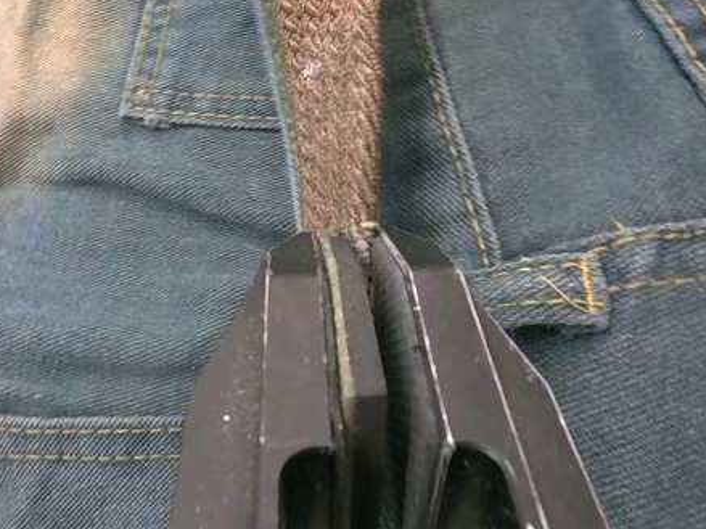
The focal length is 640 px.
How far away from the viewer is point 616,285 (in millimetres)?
101

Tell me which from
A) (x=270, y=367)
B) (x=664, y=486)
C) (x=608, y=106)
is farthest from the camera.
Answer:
(x=608, y=106)

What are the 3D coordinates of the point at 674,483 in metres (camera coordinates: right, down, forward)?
(0.045, 0.031, 0.092)

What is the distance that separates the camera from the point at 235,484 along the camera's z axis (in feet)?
0.188

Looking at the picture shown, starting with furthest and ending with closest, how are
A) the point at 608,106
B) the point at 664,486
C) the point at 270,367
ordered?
the point at 608,106 → the point at 664,486 → the point at 270,367

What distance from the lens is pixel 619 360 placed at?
9.8cm

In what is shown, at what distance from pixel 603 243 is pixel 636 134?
23 millimetres

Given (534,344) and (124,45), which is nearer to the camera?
(534,344)

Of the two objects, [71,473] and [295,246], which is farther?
[71,473]

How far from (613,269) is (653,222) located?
0.034ft

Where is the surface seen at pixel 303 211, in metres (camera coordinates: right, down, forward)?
(-0.008, -0.008, 0.098)

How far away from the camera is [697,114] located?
0.363ft

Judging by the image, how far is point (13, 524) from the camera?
104mm

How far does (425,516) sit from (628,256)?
58 mm

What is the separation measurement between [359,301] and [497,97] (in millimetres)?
63

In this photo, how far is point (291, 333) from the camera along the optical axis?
0.067 meters

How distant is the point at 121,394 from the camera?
106 mm

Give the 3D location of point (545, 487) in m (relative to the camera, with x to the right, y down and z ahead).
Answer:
(0.017, 0.020, 0.058)

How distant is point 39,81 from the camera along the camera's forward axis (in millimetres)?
129

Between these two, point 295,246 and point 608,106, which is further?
point 608,106

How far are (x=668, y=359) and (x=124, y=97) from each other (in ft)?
0.361

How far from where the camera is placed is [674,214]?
0.103 metres
